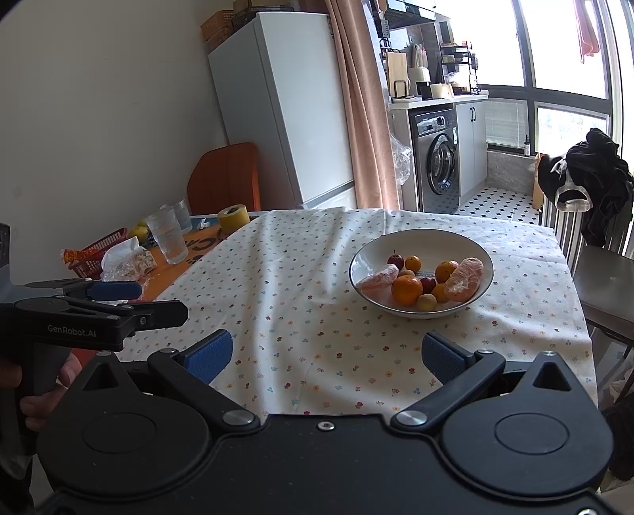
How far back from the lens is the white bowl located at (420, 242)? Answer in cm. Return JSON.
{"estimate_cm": 48}
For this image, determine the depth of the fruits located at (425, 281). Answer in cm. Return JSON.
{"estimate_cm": 39}
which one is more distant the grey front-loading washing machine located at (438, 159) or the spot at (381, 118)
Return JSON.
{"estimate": "grey front-loading washing machine located at (438, 159)"}
